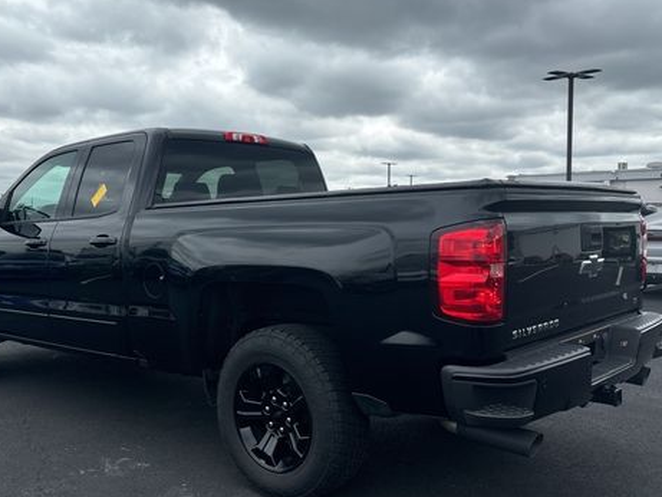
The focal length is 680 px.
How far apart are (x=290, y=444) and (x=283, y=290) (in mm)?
762

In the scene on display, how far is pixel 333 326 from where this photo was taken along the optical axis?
3159 millimetres

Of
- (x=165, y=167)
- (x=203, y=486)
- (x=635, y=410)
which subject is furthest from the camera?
(x=635, y=410)

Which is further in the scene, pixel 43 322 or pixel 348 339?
pixel 43 322

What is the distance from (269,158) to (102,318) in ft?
5.59

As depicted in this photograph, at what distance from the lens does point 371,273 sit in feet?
9.74

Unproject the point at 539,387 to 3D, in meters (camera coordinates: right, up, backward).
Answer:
(0.84, -0.56, -2.83)

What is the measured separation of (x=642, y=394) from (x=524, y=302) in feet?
10.1

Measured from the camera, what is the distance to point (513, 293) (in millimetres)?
2890

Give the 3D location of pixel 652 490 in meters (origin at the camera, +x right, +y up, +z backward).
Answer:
(1.64, -1.24, -3.62)

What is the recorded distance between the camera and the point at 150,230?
3.87 meters

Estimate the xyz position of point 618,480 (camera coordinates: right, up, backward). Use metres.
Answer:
(1.52, -1.23, -3.75)

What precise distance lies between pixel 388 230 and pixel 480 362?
0.66m

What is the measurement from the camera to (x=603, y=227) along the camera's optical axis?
3.64m

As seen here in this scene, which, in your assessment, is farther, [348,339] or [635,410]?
[635,410]

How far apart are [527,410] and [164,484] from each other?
1927 millimetres

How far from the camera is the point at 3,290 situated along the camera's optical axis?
16.0 feet

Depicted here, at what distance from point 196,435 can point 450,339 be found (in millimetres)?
2176

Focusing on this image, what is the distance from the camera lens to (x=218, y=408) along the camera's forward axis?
3554 millimetres

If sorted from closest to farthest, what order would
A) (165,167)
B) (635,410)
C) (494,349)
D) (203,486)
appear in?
(494,349), (203,486), (165,167), (635,410)

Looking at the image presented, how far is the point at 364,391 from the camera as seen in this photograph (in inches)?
122

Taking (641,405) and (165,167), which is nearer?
(165,167)

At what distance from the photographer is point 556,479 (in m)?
3.77
